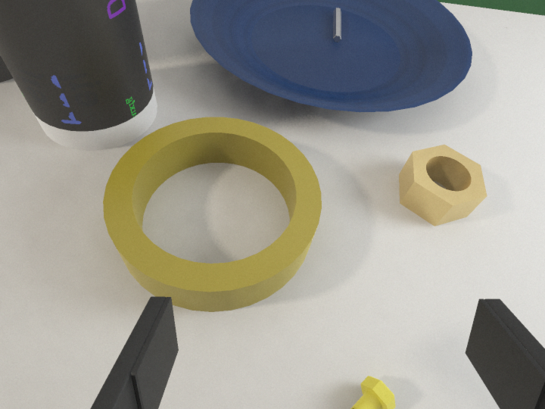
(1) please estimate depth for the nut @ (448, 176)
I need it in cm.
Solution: The camera is 21.1 cm from the nut @ (448, 176).
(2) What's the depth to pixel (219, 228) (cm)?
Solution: Looks like 18.6 cm.
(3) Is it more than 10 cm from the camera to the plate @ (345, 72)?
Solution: Yes
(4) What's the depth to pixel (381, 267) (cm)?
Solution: Its depth is about 18.1 cm.
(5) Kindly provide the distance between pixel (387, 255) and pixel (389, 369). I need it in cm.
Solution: approx 5.5 cm
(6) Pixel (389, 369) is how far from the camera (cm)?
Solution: Approximately 15.4 cm.
